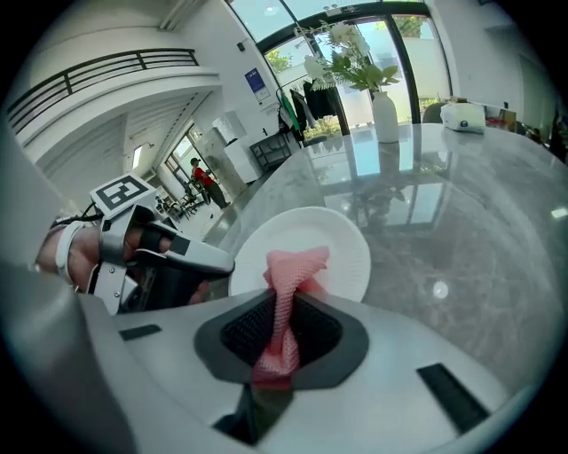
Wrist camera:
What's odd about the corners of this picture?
They're dark, as with a fisheye lens.
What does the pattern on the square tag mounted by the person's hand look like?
It is a blocky black-and-white pattern, like a fiducial marker.
Point <226, 122> and point <315, 104>: which of them is farther from the lens?
point <226, 122>
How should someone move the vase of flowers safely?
Hold the vase upright with a steady grip.
Identify whichever of the cloth located at <291, 270> and the plate located at <342, 244> lies farther from the camera.
the plate
